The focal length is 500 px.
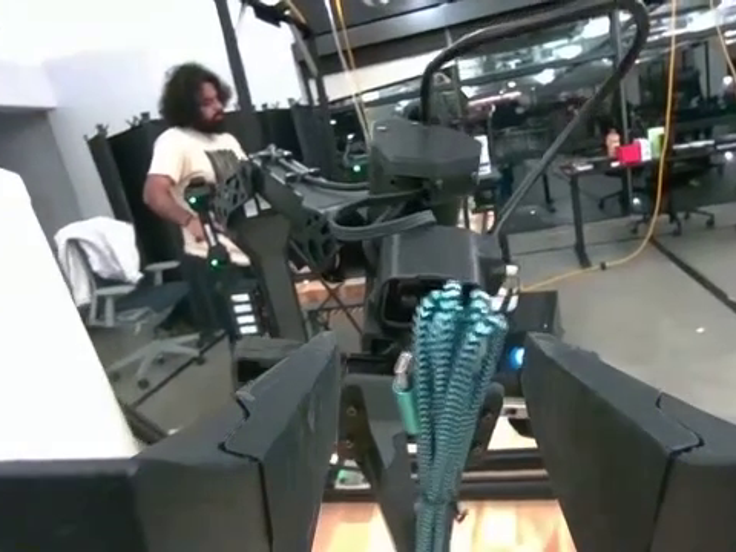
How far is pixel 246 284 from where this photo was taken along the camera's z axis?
76.26 inches

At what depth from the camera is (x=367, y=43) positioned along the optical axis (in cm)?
443.8

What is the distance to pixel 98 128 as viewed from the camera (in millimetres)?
4041

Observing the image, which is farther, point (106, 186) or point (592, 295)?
point (106, 186)

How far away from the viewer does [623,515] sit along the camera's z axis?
0.229 ft

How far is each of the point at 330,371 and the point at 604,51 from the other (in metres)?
4.879

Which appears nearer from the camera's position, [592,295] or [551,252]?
[592,295]

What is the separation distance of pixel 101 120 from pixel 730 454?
5.201 metres

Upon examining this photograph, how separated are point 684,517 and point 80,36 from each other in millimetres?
5323

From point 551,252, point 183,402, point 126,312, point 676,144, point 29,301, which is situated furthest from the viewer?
point 551,252

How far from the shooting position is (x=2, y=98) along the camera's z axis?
4253mm

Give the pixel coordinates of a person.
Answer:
[197,154]

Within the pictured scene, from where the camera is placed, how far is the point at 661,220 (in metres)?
4.581

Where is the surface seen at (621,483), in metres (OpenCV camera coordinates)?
(0.036, 0.030, 0.070)

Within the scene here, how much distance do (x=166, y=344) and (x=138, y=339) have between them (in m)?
0.293

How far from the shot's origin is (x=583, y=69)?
4.178m

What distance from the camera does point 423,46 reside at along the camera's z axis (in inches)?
172.57

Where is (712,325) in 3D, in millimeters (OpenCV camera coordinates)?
(1998, 289, 2788)
